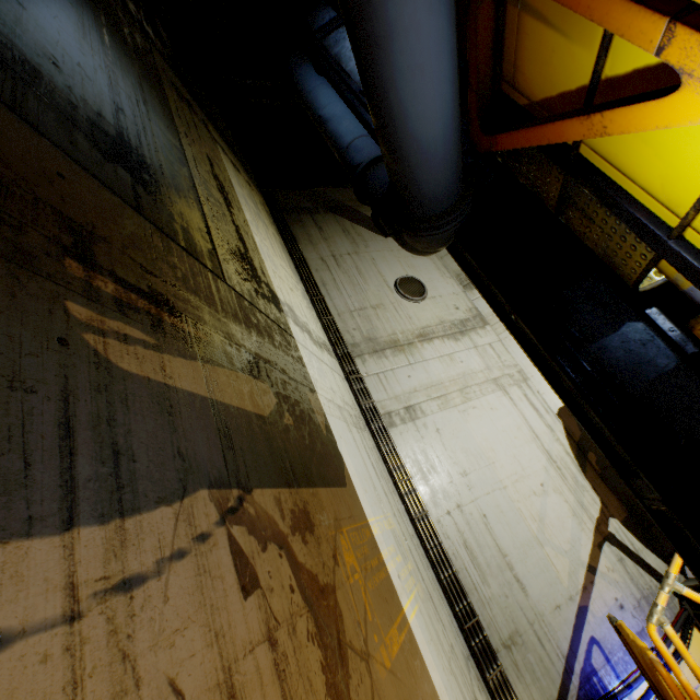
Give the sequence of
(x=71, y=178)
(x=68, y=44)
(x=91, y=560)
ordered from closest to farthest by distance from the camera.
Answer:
1. (x=91, y=560)
2. (x=71, y=178)
3. (x=68, y=44)

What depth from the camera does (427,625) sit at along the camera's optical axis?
363 cm

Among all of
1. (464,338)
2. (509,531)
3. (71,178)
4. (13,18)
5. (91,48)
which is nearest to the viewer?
(71,178)

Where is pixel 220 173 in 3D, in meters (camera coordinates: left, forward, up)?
(2.15, 5.80, 2.93)

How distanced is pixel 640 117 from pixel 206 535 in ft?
7.83

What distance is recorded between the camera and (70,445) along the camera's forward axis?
47.9 inches

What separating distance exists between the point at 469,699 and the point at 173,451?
429cm

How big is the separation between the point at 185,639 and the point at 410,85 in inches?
98.2

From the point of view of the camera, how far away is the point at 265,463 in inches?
92.3

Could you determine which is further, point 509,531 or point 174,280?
point 509,531

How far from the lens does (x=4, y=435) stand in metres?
1.05

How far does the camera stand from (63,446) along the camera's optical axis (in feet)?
3.92

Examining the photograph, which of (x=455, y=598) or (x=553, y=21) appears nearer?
(x=553, y=21)

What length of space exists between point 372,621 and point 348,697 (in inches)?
28.5

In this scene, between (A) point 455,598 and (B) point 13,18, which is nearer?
(B) point 13,18

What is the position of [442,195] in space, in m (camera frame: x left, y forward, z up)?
(-0.62, 2.35, 1.04)

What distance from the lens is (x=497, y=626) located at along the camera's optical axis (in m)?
4.89

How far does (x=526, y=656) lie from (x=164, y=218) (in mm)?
6837

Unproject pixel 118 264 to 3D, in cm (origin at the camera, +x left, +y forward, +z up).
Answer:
(132, 200, 49)

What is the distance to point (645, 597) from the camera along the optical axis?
5.60m

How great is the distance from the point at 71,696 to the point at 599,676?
679 cm

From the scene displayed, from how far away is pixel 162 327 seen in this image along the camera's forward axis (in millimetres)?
2070

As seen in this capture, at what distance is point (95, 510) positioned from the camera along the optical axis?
3.87ft
